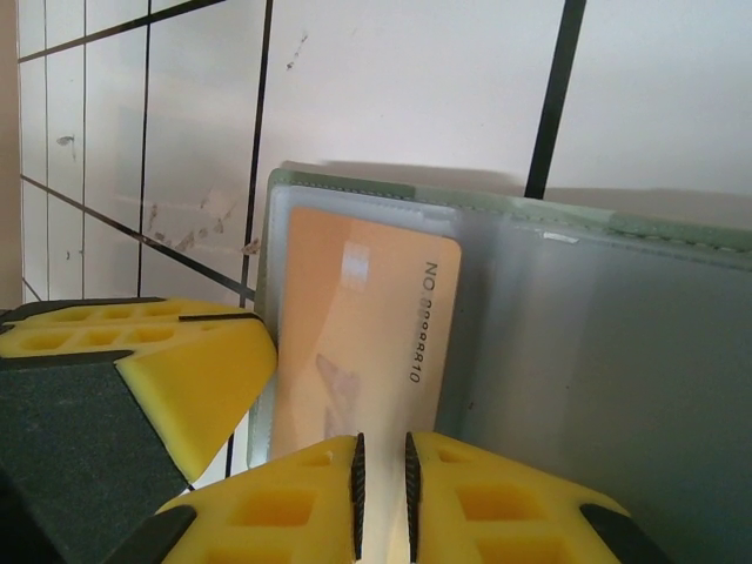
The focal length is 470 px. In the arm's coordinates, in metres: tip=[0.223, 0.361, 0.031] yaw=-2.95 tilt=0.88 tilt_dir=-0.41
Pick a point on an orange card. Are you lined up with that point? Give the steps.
Orange card: pixel (369, 287)
Going straight down, the gripper lands at: (408, 449)
Offset right in the image ≈ -0.010 m
Offset up in the image ≈ 0.034 m
Image right, in the arm's axes = (cos(yaw), sin(yaw)) = (cos(-2.95), sin(-2.95)) = (-0.982, -0.190)
Image up, in the arm's axes = (-sin(yaw), cos(yaw)) = (0.190, -0.982)
Move = offset right × image right + offset up × image up = -0.010 × (-0.982, -0.190) + 0.034 × (0.190, -0.982) = (0.016, -0.031) m
New position = tip + move = (0.223, 0.361) + (0.016, -0.031) = (0.239, 0.330) m
Length of the move = √(0.016² + (-0.031)²) = 0.035 m
Lined up (within 0.02 m)? 0.035 ≥ 0.02, so no
